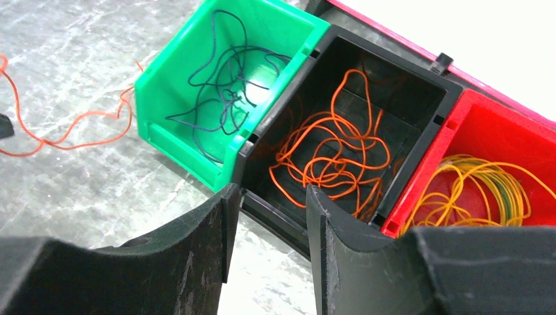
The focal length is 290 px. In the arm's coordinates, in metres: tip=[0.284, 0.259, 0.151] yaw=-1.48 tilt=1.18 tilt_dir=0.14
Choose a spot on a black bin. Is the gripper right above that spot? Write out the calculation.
Black bin: pixel (416, 95)
Going straight down, the gripper lands at: (294, 217)
Error right in the picture ≈ 0.110 m
Error up in the picture ≈ 0.097 m
Picture right, in the arm's axes = (cos(yaw), sin(yaw)) = (cos(-1.48), sin(-1.48)) = (0.091, -0.996)
Picture up, in the arm's axes = (-sin(yaw), cos(yaw)) = (0.996, 0.091)
Move = error right * picture right + error up * picture up = 0.110 * (0.091, -0.996) + 0.097 * (0.996, 0.091) = (0.107, -0.101) m
New position = tip + move = (0.284, 0.259) + (0.107, -0.101) = (0.391, 0.158) m
Length of the move = sqrt(0.107^2 + (-0.101)^2) = 0.147 m
Lined up (within 0.02 m)? 0.147 >= 0.02, so no
